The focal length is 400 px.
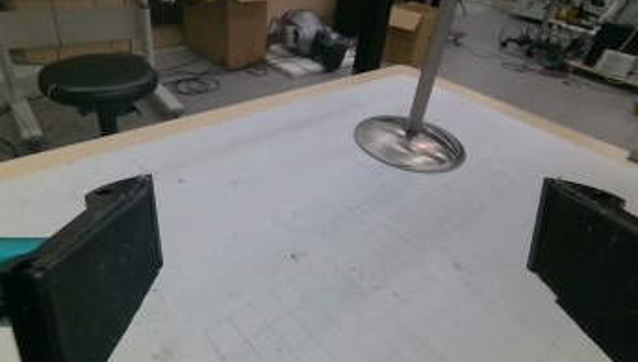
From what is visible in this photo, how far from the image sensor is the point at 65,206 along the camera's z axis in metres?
0.367

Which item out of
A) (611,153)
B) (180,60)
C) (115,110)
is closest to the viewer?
(611,153)

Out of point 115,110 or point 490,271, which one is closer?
point 490,271

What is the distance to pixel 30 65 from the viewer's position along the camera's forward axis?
2168 millimetres

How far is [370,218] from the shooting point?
40.7 cm

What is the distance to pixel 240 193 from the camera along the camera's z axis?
0.414m

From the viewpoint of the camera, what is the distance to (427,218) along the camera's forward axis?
419 millimetres

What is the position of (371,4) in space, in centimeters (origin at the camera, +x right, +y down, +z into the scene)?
(20.7, -69.3, 157.3)

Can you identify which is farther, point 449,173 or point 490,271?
point 449,173

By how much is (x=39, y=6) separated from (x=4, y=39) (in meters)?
0.336

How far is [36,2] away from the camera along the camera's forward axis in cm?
179.1

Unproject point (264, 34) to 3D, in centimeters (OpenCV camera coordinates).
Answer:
(-34.2, -91.3, 247.6)

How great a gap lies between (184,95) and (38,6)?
0.766 m

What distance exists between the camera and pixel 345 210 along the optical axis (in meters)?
0.414

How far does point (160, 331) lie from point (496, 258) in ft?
0.968

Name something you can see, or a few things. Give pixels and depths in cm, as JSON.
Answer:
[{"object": "white gridded mat", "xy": [301, 229], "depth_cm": 38.3}]

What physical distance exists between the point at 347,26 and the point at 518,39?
1.567 meters

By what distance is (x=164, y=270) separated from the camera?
0.321 m
